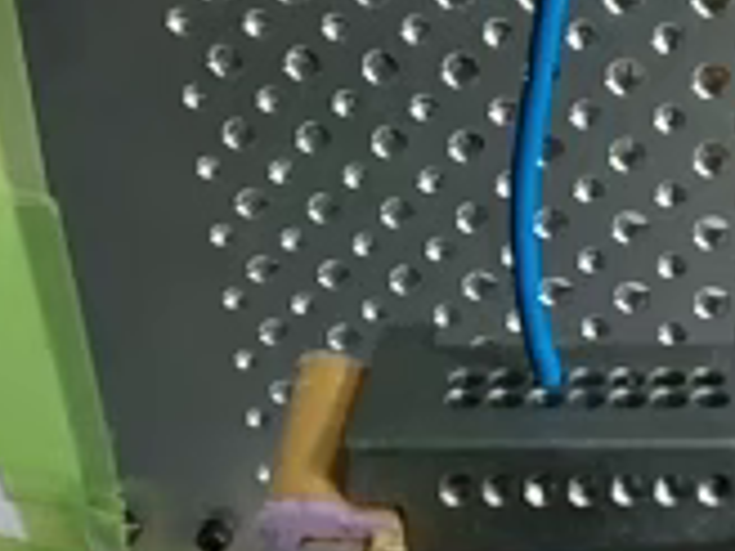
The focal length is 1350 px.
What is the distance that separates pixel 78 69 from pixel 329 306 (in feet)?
0.29

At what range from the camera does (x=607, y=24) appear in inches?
11.74

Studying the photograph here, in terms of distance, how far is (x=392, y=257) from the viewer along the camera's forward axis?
351mm

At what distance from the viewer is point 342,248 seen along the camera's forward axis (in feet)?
1.16

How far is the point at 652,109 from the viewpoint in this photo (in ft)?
1.00

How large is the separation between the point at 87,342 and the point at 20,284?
0.02 meters

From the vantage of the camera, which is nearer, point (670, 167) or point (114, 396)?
point (670, 167)

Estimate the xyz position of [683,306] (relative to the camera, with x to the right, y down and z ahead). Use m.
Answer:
(0.078, 0.008, 0.330)

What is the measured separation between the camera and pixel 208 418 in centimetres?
40.1

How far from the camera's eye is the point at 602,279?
13.15 inches

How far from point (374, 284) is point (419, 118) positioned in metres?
0.05

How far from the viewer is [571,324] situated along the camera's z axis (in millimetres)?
344

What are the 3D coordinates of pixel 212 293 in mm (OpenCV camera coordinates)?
(-41, 5, 377)

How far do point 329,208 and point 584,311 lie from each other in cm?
7.1

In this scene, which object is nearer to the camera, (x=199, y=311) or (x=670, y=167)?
(x=670, y=167)

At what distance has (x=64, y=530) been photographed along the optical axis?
1.465ft

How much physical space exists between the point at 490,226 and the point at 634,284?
0.04 m

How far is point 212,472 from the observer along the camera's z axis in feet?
1.35

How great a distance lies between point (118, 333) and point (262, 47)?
4.14 inches

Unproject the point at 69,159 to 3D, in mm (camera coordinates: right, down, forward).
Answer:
(-77, -31, 369)
